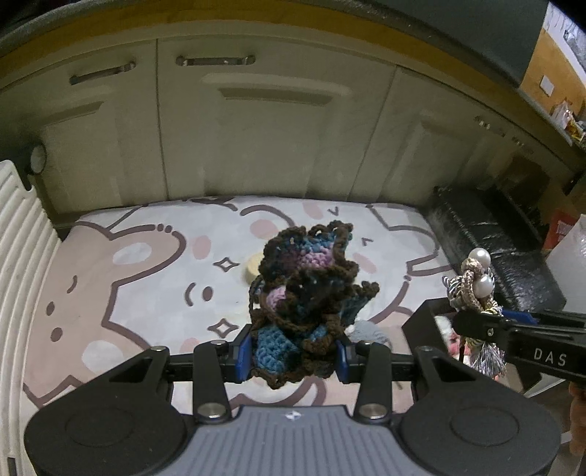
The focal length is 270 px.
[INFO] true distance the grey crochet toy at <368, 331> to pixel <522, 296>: 0.336 m
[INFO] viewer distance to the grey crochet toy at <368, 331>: 0.291 m
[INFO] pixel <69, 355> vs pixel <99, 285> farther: Pixel <99, 285>
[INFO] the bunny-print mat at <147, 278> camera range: 0.347 m
